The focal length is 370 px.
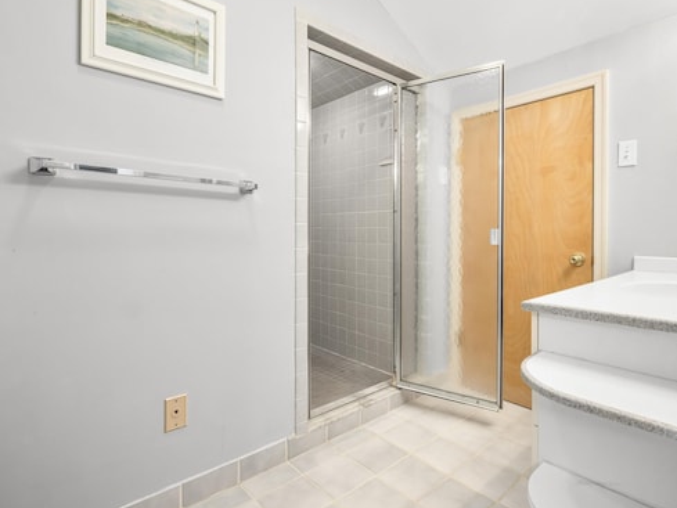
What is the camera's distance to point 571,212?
192 centimetres

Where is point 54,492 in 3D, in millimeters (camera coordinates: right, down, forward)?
(-848, 721, 1228)

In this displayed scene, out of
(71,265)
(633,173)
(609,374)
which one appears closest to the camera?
(609,374)

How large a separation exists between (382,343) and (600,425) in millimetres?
1850

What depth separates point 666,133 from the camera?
1.60 meters

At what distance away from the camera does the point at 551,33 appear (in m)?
1.88

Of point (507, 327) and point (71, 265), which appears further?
point (507, 327)

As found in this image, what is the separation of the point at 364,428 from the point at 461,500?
700 mm

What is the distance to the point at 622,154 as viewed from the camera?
1.73 meters

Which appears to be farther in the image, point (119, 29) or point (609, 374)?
point (119, 29)

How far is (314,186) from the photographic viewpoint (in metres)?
3.34

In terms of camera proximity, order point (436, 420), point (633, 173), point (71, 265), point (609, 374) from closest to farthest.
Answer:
point (609, 374), point (71, 265), point (633, 173), point (436, 420)

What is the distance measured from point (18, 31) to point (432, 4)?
70.5 inches

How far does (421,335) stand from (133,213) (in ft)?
5.56

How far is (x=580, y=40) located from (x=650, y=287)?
4.48 ft

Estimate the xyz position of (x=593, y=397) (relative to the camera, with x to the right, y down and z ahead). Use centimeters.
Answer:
(55, 31, 75)

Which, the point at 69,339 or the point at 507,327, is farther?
the point at 507,327

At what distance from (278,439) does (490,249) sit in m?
1.41

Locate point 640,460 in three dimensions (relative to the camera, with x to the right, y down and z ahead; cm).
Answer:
(70, 48, 79)

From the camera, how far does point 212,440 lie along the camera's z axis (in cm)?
153

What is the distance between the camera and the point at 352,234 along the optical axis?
2939 mm

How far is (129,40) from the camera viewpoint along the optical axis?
4.34ft

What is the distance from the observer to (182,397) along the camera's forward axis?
1449mm
